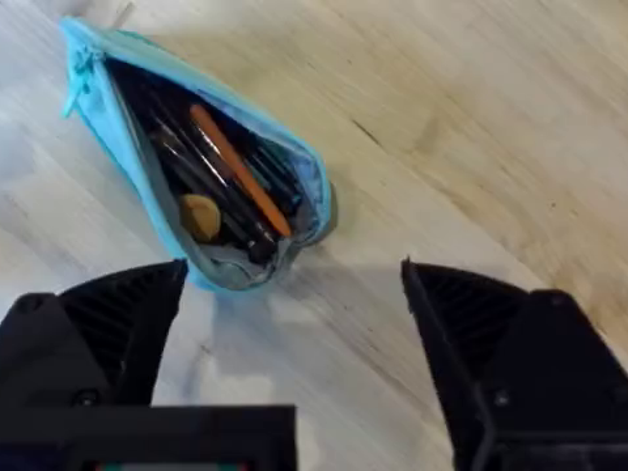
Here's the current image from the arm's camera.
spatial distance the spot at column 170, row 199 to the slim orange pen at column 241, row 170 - 0.06 metres
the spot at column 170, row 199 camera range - 0.30 metres
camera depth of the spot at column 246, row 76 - 0.38 metres
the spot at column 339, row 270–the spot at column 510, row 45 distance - 0.23 metres
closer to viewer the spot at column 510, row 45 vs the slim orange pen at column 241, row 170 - the slim orange pen at column 241, row 170
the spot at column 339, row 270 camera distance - 0.37 metres
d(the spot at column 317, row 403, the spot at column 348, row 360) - 0.04 metres
